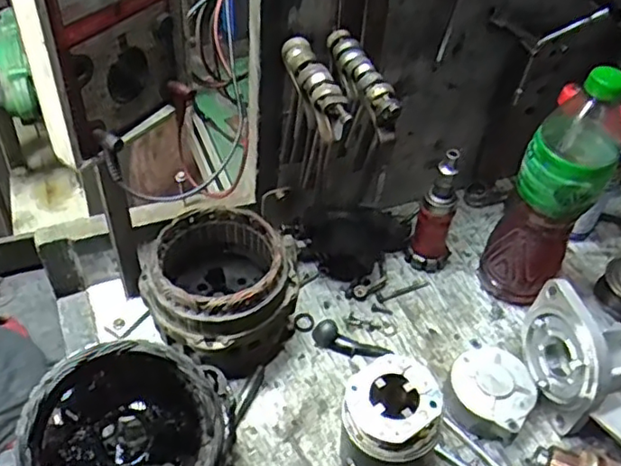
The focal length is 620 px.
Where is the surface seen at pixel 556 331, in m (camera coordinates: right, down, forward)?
(0.229, 0.092, 0.575)

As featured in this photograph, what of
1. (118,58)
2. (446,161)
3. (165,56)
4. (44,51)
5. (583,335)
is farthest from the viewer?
(446,161)

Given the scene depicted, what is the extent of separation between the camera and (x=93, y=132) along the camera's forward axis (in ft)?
1.410

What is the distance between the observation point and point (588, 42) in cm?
73.5

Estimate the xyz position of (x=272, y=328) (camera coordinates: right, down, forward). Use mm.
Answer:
(-35, 87, 564)

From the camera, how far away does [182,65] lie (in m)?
0.484

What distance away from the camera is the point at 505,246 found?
0.649m

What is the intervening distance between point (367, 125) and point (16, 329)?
17.07 inches

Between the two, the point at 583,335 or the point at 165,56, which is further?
the point at 583,335

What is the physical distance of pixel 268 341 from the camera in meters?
0.573

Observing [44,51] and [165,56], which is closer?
[44,51]

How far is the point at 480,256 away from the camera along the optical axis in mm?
721

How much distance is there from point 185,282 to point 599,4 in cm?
50.7

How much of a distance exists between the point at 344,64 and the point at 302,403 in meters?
0.315

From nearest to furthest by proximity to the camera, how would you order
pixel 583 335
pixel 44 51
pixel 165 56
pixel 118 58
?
pixel 44 51
pixel 118 58
pixel 165 56
pixel 583 335

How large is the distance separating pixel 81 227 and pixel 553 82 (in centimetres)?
55.1

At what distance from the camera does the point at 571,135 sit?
55.9 cm

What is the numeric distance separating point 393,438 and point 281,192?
31.0 centimetres

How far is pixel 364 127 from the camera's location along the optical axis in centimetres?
53.3

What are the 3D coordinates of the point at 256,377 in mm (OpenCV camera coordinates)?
(-51, 139, 591)

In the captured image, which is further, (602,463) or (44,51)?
(602,463)

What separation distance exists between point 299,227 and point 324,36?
214 millimetres

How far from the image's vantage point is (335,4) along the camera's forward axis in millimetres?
529
